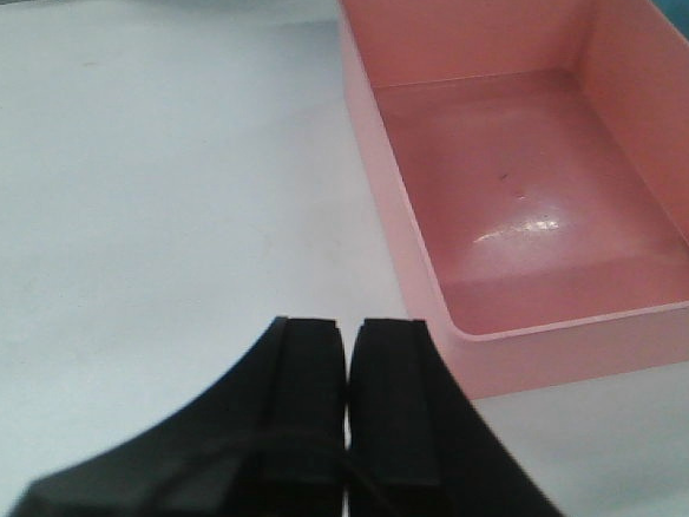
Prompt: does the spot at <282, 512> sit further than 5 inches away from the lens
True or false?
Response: false

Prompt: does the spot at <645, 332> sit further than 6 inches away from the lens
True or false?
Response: true

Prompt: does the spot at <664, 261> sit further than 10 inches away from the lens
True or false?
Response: true

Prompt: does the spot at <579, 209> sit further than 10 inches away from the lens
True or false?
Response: true

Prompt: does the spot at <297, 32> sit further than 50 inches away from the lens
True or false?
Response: false

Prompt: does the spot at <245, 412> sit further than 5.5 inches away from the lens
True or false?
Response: false

